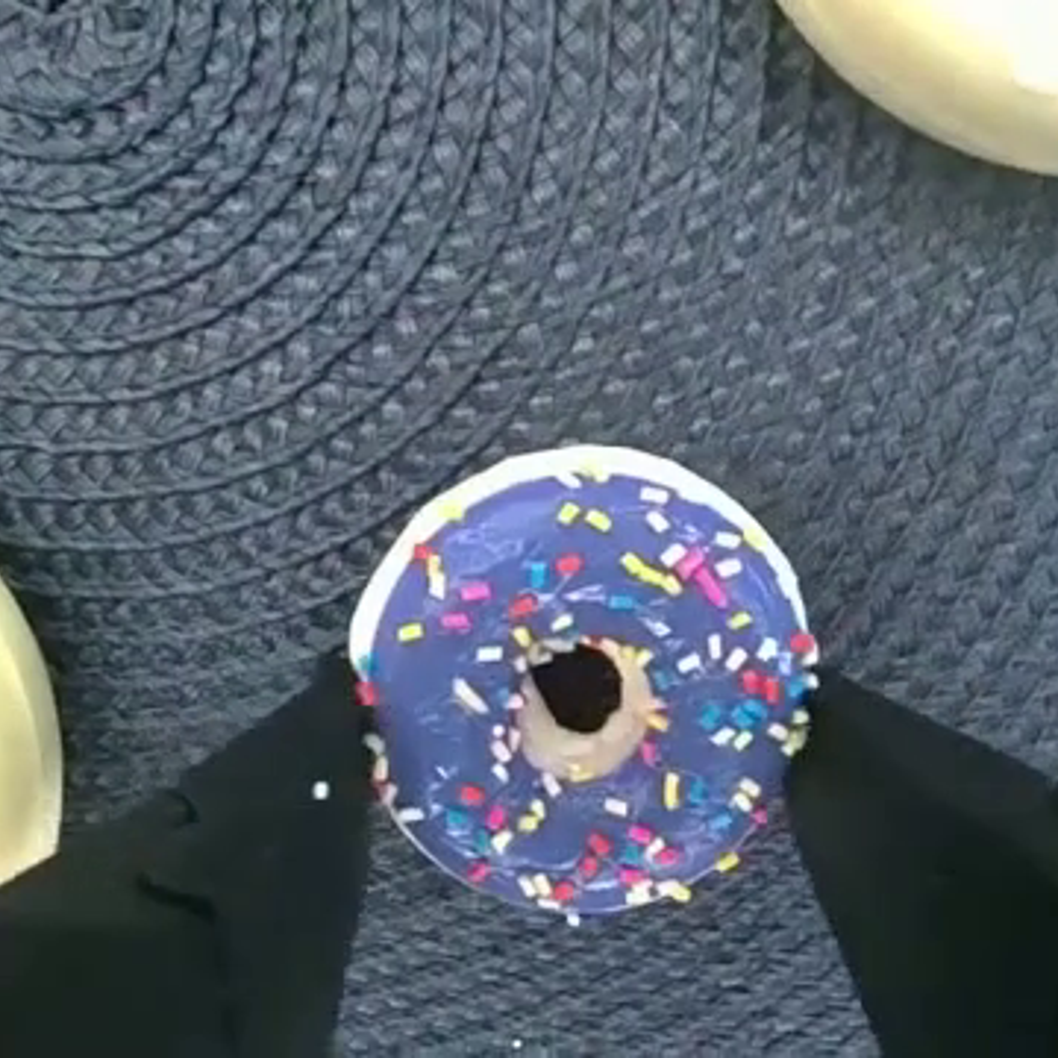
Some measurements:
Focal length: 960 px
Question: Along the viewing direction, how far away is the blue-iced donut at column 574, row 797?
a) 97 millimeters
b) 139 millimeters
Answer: a

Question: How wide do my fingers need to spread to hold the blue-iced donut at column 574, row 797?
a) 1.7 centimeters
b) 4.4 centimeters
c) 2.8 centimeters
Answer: b

